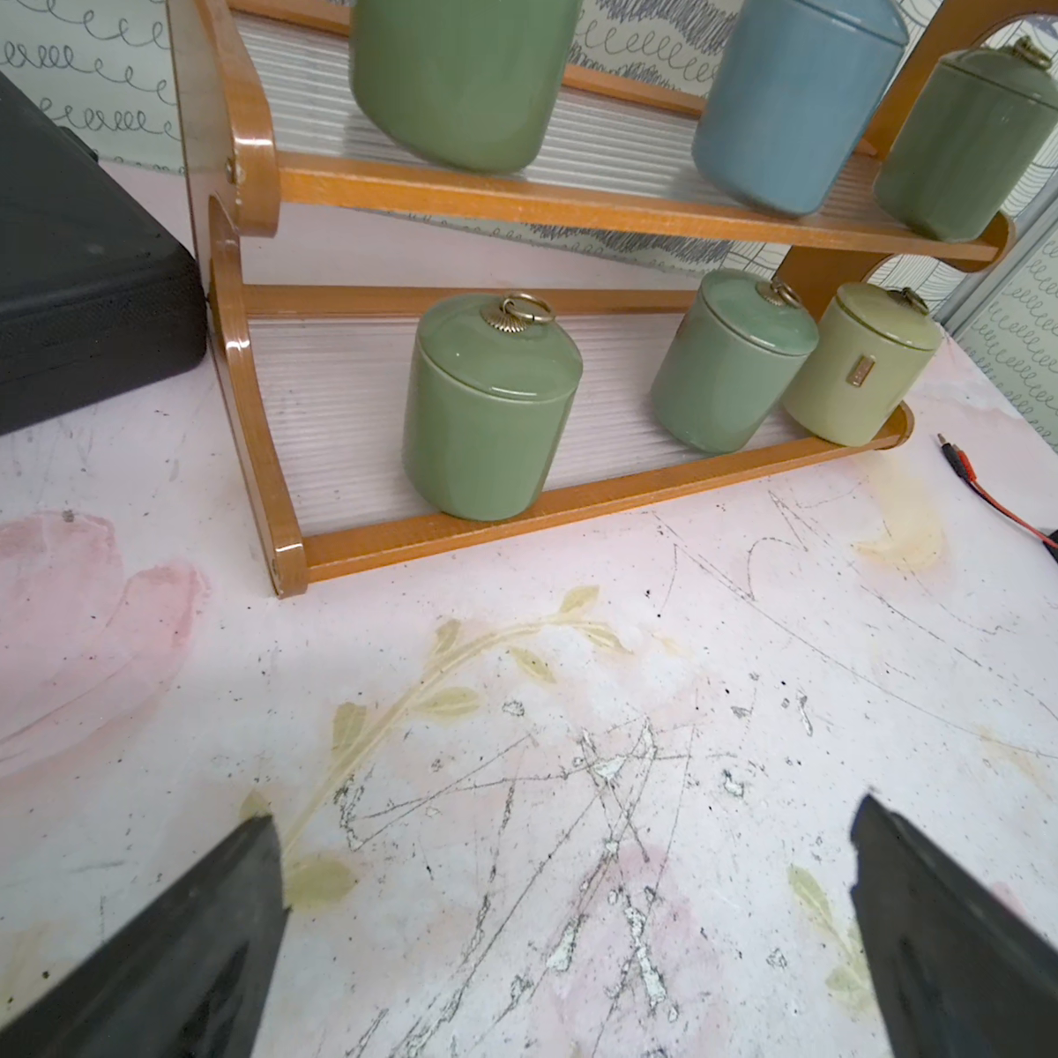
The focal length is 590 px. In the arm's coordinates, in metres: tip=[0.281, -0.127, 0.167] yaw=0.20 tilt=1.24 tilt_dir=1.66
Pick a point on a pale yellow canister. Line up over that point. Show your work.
Pale yellow canister: pixel (859, 365)
Spot straight below the gripper: (428, 988)
Error right in the image ≈ 0.230 m
Error up in the image ≈ 0.324 m
Image right, in the arm's axes = (cos(yaw), sin(yaw)) = (cos(0.20), sin(0.20)) = (0.980, 0.199)
Image up, in the arm's axes = (-sin(yaw), cos(yaw)) = (-0.199, 0.980)
Move = error right × image right + error up × image up = 0.230 × (0.980, 0.199) + 0.324 × (-0.199, 0.980) = (0.161, 0.363) m
New position = tip + move = (0.281, -0.127) + (0.161, 0.363) = (0.442, 0.236) m
Distance to move = √(0.161² + 0.363²) = 0.397 m
Already lined up (within 0.02 m)? 0.397 ≥ 0.02, so no
